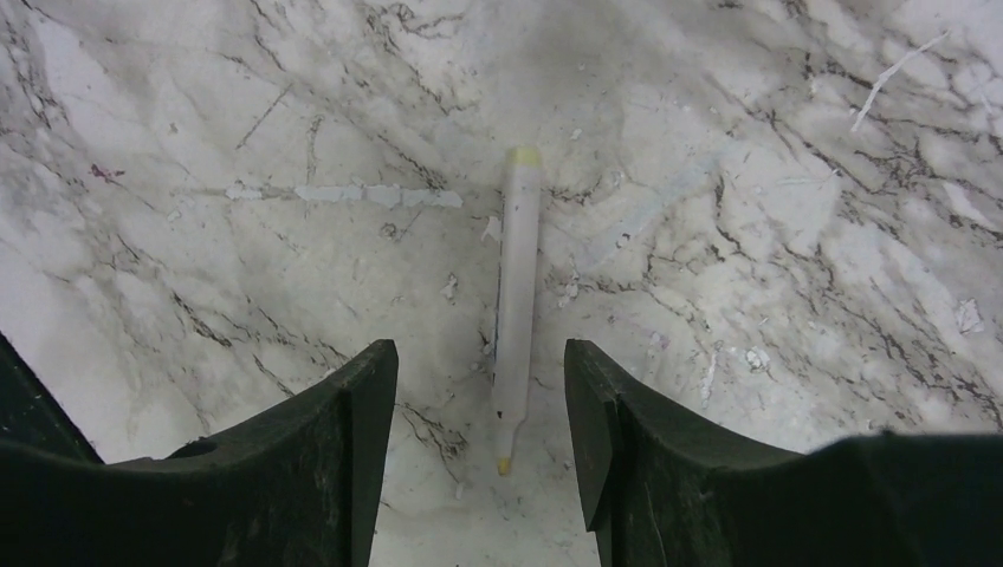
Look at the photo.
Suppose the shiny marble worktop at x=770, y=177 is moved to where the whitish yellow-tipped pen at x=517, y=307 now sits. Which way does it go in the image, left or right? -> left
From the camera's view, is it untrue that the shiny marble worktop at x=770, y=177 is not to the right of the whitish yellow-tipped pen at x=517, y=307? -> yes
